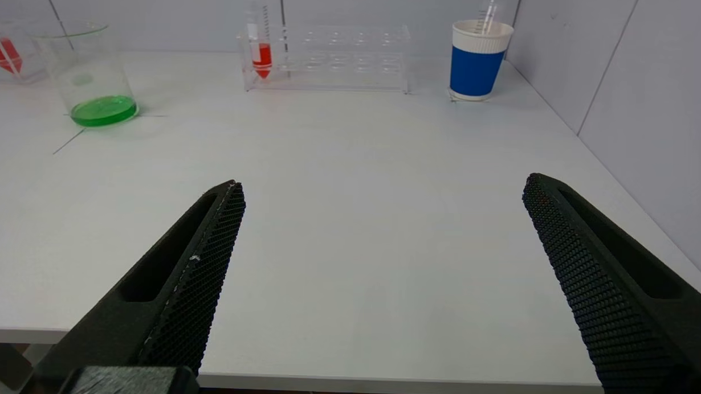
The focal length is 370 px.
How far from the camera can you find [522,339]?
0.23 metres

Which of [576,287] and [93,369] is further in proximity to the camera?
[576,287]

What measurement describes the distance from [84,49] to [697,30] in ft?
1.87

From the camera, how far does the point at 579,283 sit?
3.69 inches

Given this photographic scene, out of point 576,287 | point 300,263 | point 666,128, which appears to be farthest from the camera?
point 666,128

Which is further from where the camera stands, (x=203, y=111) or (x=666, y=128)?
(x=203, y=111)

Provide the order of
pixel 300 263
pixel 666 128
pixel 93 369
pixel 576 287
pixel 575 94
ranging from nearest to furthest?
pixel 93 369 → pixel 576 287 → pixel 300 263 → pixel 666 128 → pixel 575 94

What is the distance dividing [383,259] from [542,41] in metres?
0.45

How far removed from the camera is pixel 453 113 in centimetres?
48.7

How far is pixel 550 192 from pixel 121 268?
0.29 meters

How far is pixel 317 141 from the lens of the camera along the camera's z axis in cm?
42.5

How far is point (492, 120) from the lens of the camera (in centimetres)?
47.0

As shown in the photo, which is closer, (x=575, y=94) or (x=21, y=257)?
(x=21, y=257)

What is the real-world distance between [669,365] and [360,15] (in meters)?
0.67

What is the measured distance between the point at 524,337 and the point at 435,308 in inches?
2.24

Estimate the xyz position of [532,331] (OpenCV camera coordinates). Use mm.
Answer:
(116, 86, 232)

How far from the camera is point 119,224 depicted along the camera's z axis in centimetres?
31.3

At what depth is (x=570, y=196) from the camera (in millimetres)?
107

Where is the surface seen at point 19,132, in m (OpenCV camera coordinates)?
(-0.387, -0.075, 0.438)

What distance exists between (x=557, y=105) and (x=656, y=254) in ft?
0.87

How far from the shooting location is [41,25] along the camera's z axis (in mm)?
667

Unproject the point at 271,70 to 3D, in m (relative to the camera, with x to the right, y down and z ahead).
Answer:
(-0.113, -0.182, 0.537)

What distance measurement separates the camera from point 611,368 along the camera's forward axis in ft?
0.27
